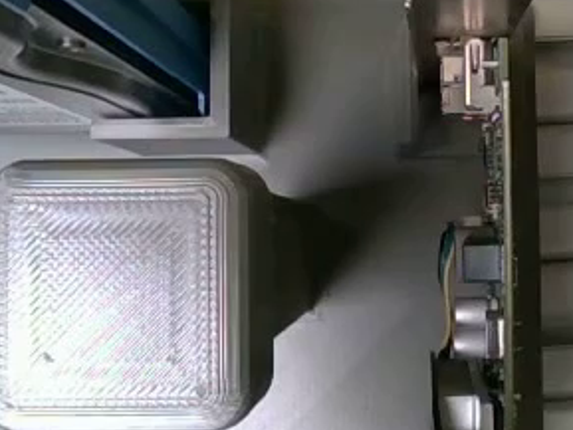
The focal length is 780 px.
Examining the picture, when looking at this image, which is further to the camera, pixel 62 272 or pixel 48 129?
pixel 48 129

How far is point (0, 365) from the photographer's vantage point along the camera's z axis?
8.5cm

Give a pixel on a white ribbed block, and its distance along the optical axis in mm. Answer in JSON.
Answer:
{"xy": [117, 294], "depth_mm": 83}

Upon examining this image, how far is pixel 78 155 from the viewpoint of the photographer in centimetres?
22.9

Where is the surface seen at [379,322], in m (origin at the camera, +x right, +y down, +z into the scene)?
(0.026, 0.030, 0.218)

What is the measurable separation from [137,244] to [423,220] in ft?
0.474

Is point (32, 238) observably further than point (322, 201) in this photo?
No

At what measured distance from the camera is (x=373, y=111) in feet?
0.722

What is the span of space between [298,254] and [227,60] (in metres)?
0.062

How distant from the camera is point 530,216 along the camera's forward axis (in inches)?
8.21

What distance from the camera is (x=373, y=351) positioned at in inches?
8.59

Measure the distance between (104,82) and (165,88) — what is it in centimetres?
2.0

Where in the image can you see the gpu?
(488, 211)

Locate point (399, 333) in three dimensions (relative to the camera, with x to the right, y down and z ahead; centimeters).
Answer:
(3.2, 3.3, 21.7)

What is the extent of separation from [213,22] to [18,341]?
117mm

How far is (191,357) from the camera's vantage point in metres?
0.081

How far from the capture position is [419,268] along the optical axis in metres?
0.217

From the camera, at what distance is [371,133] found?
22.0 cm

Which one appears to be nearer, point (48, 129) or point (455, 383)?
point (455, 383)
